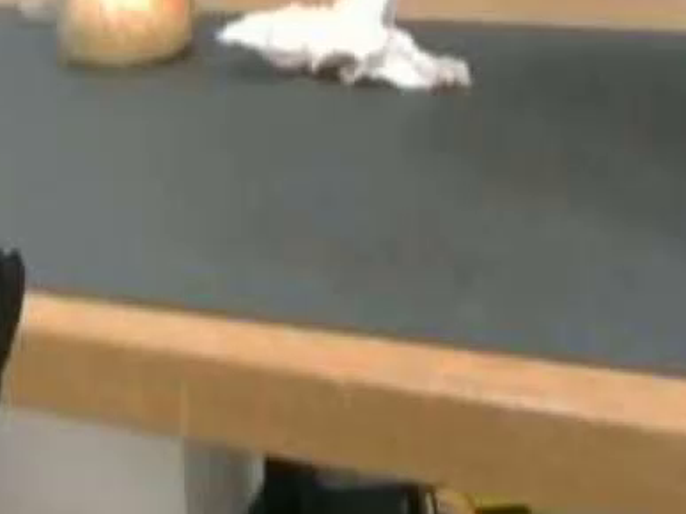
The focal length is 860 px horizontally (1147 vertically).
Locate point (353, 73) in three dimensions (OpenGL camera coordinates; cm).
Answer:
(0.5, 7.5, -47.1)

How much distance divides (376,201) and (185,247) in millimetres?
77

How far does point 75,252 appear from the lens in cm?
30.3

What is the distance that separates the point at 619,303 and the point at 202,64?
317mm

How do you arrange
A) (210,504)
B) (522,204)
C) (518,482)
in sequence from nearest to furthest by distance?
(518,482) < (522,204) < (210,504)

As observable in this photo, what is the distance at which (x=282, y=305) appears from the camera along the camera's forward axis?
0.874ft

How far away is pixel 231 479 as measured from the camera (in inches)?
50.83

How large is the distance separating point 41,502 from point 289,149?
3.327 feet

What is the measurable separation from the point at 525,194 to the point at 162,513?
37.61 inches

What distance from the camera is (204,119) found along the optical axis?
422 millimetres

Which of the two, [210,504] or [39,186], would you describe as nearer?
[39,186]

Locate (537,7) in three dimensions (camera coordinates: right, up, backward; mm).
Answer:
(148, 143, -666)

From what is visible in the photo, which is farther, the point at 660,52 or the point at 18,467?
the point at 18,467

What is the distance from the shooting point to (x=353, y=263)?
0.950ft

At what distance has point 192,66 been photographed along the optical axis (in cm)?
50.6

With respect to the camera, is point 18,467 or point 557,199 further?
point 18,467

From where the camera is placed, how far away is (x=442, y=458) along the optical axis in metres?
0.230

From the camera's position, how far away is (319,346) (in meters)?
0.246

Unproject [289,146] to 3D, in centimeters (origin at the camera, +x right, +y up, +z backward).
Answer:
(-2.5, 3.8, -39.0)

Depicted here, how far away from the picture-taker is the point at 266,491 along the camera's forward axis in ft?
4.405

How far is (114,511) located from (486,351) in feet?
3.519

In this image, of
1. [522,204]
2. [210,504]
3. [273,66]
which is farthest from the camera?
[210,504]

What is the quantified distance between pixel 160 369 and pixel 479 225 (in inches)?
4.89
